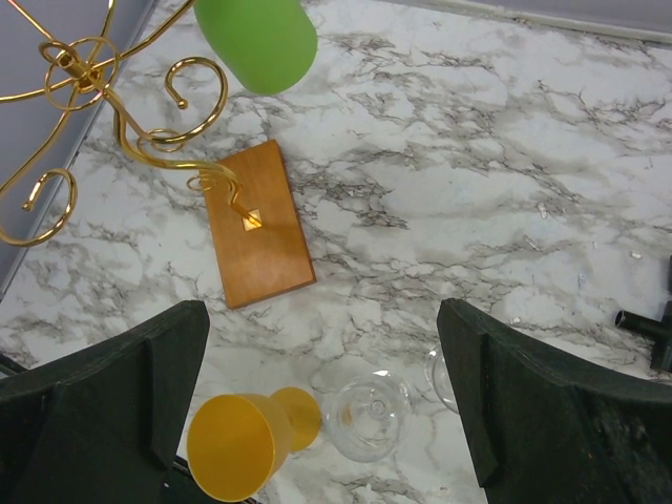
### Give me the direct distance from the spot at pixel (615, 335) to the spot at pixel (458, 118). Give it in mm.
326 millimetres.

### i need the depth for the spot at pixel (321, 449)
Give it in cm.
48.8 centimetres.

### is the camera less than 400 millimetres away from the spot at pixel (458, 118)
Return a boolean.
False

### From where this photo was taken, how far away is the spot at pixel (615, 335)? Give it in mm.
453 millimetres.

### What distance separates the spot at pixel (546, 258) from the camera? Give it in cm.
48.7 centimetres.

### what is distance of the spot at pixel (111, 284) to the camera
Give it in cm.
60.0 centimetres.

